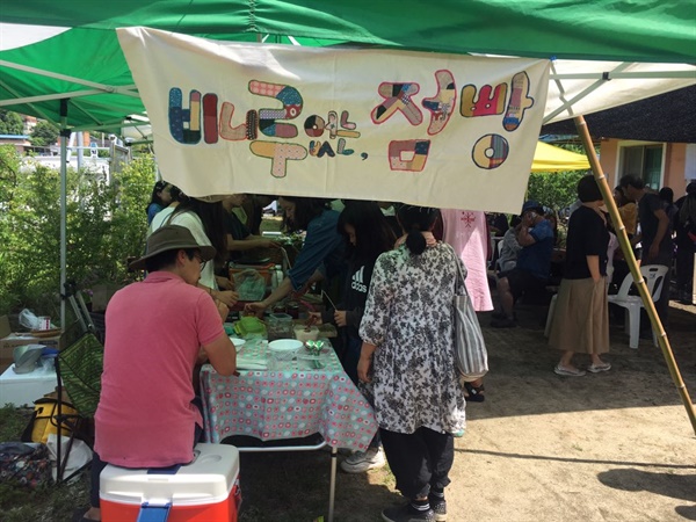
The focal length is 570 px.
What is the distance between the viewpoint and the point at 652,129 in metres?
7.73

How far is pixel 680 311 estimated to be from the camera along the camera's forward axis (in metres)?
8.05

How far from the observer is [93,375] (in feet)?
10.1

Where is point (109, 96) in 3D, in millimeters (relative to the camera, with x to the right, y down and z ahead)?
(-2463, -1696, 5855)

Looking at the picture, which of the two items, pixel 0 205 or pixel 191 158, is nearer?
pixel 191 158

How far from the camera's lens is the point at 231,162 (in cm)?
247

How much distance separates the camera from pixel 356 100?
2.49m

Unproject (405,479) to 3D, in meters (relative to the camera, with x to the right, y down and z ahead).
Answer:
(0.30, 1.13, 2.92)

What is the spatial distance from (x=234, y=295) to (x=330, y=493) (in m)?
1.30

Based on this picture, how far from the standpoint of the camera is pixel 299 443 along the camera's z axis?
3680 mm

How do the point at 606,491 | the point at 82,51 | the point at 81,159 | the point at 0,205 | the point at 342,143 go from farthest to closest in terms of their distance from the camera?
1. the point at 81,159
2. the point at 0,205
3. the point at 82,51
4. the point at 606,491
5. the point at 342,143

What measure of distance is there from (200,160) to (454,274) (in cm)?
133

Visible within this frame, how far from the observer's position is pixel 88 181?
290 inches

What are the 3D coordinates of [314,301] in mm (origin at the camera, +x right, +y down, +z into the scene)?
(-241, 292, 4129)

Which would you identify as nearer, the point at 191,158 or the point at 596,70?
the point at 191,158

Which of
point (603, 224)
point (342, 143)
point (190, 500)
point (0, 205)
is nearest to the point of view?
point (190, 500)

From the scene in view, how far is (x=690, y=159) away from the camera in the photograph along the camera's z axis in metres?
10.6

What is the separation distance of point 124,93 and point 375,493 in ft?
9.15

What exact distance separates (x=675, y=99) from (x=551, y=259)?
2.42m

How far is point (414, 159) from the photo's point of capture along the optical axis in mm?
2547

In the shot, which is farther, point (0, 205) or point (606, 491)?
point (0, 205)

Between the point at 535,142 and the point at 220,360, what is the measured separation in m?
1.71

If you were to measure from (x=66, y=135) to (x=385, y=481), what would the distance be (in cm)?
472
